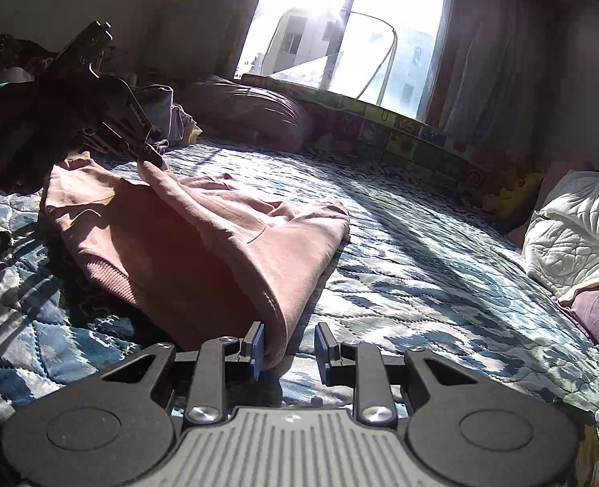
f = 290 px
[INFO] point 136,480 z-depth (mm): 32
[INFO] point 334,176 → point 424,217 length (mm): 391
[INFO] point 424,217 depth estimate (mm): 846
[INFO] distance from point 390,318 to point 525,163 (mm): 1938
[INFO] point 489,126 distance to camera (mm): 1456
